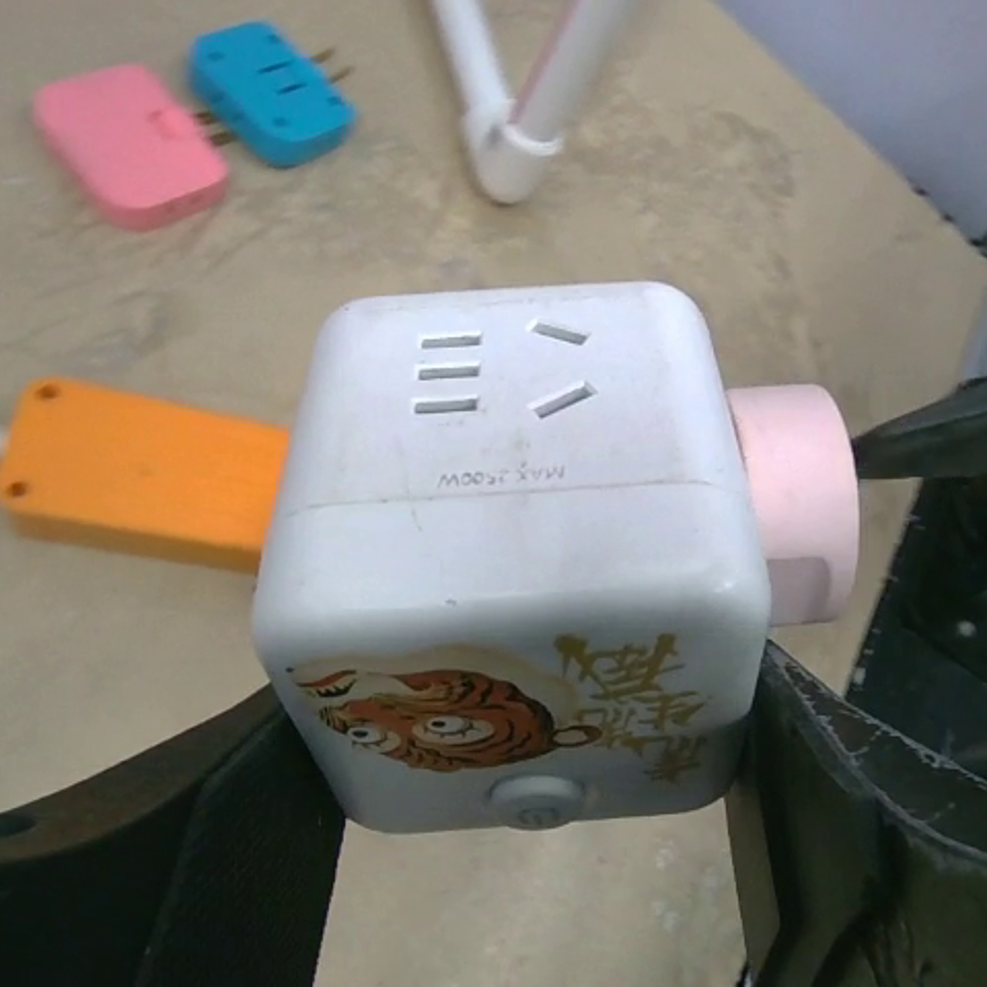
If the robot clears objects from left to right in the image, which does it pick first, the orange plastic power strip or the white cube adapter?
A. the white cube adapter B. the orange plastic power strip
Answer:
B. the orange plastic power strip
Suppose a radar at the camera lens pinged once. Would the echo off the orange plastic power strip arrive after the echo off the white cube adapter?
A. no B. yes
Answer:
B. yes
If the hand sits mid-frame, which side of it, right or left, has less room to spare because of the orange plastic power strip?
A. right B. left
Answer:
B. left
